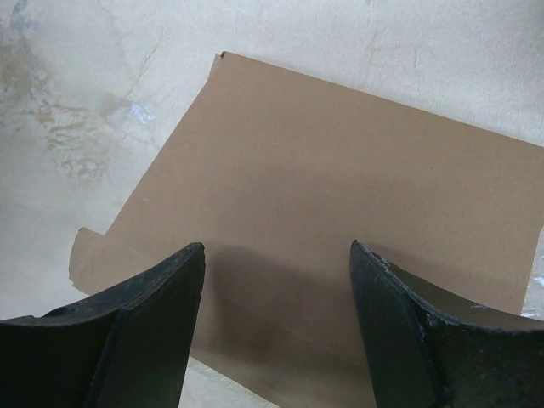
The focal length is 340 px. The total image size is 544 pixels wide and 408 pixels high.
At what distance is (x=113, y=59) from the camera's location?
27.3 centimetres

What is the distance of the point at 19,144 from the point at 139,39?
157 millimetres

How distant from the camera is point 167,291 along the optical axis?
0.324 ft

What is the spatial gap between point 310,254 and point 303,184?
3.4cm

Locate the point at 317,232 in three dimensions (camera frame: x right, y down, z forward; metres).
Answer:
(0.018, 0.011, 0.158)

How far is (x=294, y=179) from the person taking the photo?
16.4cm

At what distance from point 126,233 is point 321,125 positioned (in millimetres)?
115

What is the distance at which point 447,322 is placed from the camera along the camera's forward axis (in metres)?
0.06

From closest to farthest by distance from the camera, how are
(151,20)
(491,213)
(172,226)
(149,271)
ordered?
1. (149,271)
2. (491,213)
3. (172,226)
4. (151,20)

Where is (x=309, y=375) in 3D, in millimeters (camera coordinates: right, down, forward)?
(14, 76, 152)

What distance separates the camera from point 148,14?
262 mm

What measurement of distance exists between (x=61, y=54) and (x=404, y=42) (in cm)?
28.3

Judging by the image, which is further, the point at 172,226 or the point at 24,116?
the point at 24,116

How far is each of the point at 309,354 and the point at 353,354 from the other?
19 mm

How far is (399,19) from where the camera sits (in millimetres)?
207

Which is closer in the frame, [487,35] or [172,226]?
[172,226]

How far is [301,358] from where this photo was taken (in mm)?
153

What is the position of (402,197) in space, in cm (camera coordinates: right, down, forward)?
(5.7, -0.5, 15.5)

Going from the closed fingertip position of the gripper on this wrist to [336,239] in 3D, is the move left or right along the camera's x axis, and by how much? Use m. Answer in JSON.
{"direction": "right", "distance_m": 0.028}

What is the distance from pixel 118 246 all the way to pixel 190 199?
1.79 inches

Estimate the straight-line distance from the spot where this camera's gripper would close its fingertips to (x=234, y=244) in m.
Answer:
0.03

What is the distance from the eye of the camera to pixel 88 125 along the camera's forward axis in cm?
28.3

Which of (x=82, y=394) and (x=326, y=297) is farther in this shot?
(x=326, y=297)

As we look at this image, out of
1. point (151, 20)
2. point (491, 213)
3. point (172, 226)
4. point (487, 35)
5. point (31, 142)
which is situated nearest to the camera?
point (491, 213)

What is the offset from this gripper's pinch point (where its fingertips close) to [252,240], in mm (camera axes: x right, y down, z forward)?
(-11, -3, 14)

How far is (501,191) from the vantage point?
0.15 metres

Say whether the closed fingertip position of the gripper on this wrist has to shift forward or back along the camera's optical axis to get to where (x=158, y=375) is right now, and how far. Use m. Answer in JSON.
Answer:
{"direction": "back", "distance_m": 0.057}
